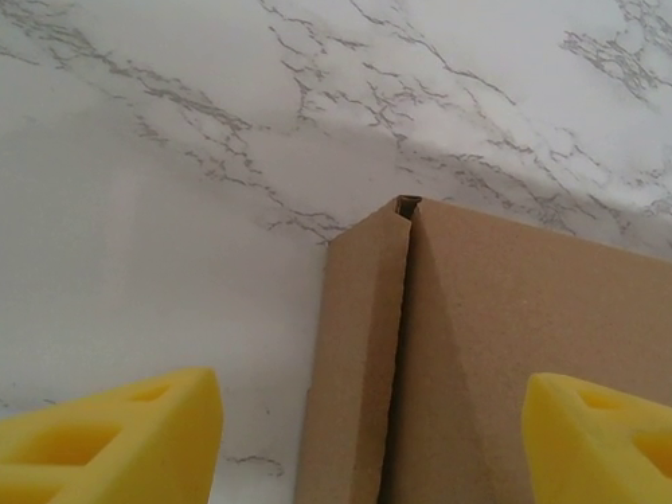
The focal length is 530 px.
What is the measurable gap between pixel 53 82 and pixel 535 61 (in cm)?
19.7

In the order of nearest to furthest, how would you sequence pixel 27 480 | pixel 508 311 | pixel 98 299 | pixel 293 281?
1. pixel 27 480
2. pixel 508 311
3. pixel 98 299
4. pixel 293 281

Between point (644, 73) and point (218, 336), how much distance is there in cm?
25.3

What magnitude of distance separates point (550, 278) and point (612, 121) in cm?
14.3

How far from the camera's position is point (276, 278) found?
17.7cm

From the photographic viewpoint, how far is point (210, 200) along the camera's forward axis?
173 millimetres

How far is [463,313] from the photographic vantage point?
5.11 inches

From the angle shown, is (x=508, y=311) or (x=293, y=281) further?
(x=293, y=281)

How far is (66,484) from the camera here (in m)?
0.061

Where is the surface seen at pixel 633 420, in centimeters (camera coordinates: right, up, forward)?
(4.2, -2.4, 7.1)

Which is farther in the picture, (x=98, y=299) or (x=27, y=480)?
(x=98, y=299)

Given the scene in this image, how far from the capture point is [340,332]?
0.506ft

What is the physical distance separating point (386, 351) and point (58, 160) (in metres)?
0.111

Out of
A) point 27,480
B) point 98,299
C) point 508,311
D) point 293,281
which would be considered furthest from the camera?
point 293,281

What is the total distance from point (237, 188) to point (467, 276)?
8.3 centimetres

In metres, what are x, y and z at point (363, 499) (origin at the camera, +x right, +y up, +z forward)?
(0.007, -0.059, 0.126)

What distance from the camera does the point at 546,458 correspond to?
0.275 feet

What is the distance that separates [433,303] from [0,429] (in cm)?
9.1

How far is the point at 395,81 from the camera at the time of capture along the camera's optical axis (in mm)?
206

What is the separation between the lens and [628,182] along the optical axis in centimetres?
24.6

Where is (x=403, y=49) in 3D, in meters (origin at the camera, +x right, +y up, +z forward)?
(0.028, 0.083, 0.210)

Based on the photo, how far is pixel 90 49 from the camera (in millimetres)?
167
